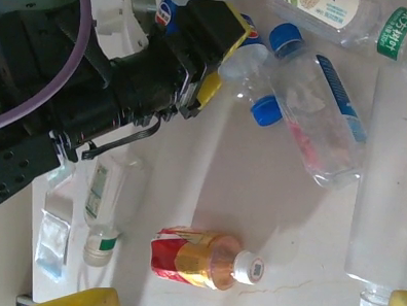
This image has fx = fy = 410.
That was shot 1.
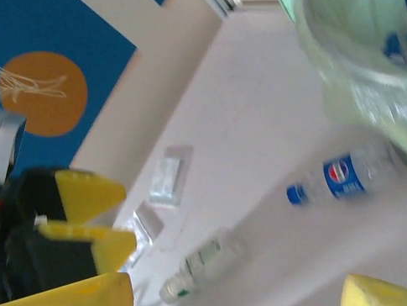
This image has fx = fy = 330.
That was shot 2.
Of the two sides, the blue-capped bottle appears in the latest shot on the right.
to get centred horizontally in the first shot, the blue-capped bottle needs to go left.
